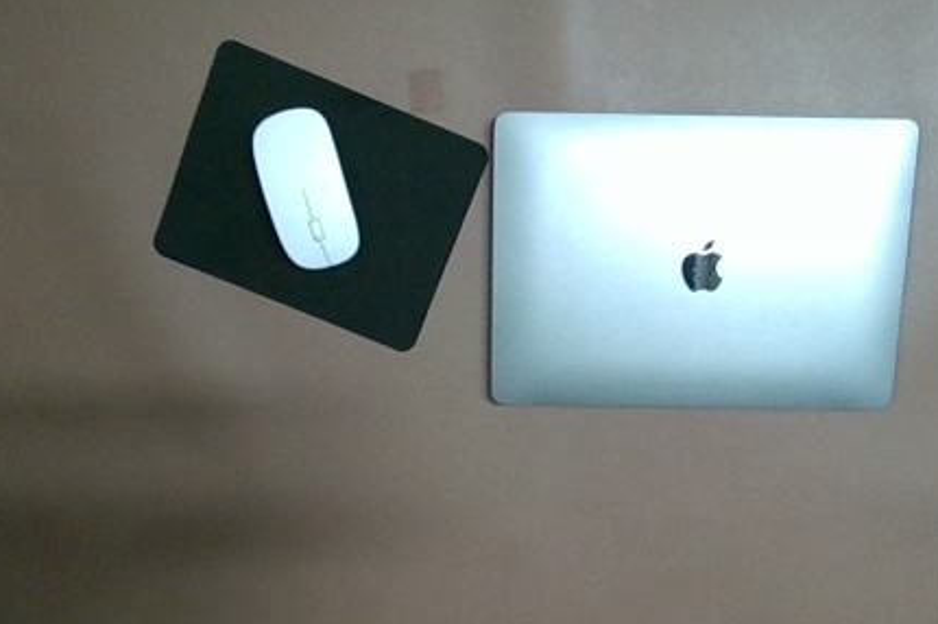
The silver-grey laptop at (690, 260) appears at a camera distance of sixty-two centimetres.
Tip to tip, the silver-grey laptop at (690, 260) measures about thirty centimetres.
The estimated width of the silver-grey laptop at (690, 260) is twenty-one centimetres.
